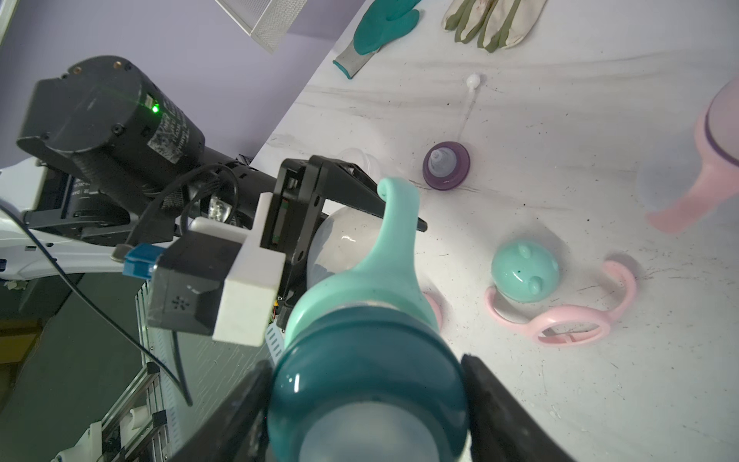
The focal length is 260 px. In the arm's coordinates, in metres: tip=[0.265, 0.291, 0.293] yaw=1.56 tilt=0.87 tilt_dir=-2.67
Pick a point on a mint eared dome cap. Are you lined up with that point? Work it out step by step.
Mint eared dome cap: pixel (524, 272)
Going straight down, the gripper lands at: (366, 373)
Error right in the image ≈ 0.062 m
Error up in the image ≈ 0.056 m
Image right, in the arm's axes = (cos(yaw), sin(yaw)) = (cos(1.56), sin(1.56)) = (0.011, 1.000)
Image up, in the arm's axes = (-sin(yaw), cos(yaw)) = (-1.000, 0.011)
Move = error right · image right + error up · image up = 0.062 · (0.011, 1.000) + 0.056 · (-1.000, 0.011) = (-0.055, 0.063) m
Goal = tip + move = (0.265, 0.291) + (-0.055, 0.063) = (0.210, 0.354) m
Distance to move = √((-0.055)² + 0.063²) = 0.084 m
Lined up (within 0.02 m)? 0.084 ≥ 0.02, so no
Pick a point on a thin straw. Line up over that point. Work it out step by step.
Thin straw: pixel (470, 97)
Going straight down, the gripper lands at: (366, 373)
Error right in the image ≈ 0.030 m
Error up in the image ≈ 0.305 m
Image right, in the arm's axes = (cos(yaw), sin(yaw)) = (cos(1.56), sin(1.56)) = (0.011, 1.000)
Image up, in the arm's axes = (-sin(yaw), cos(yaw)) = (-1.000, 0.011)
Move = error right · image right + error up · image up = 0.030 · (0.011, 1.000) + 0.305 · (-1.000, 0.011) = (-0.305, 0.033) m
Goal = tip + move = (0.265, 0.291) + (-0.305, 0.033) = (-0.040, 0.324) m
Distance to move = √((-0.305)² + 0.033²) = 0.307 m
Lined up already (within 0.02 m)? 0.307 ≥ 0.02, so no
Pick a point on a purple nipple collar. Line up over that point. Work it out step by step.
Purple nipple collar: pixel (447, 166)
Going straight down, the gripper lands at: (366, 373)
Error right in the image ≈ -0.009 m (measured in the arm's xy plane; from this camera angle, the point appears right of the landing spot)
Error up in the image ≈ 0.198 m
Image right, in the arm's axes = (cos(yaw), sin(yaw)) = (cos(1.56), sin(1.56)) = (0.011, 1.000)
Image up, in the arm's axes = (-sin(yaw), cos(yaw)) = (-1.000, 0.011)
Move = error right · image right + error up · image up = -0.009 · (0.011, 1.000) + 0.198 · (-1.000, 0.011) = (-0.198, -0.007) m
Goal = tip + move = (0.265, 0.291) + (-0.198, -0.007) = (0.067, 0.284) m
Distance to move = √((-0.198)² + (-0.007)²) = 0.198 m
Lined up already (within 0.02 m)? 0.198 ≥ 0.02, so no
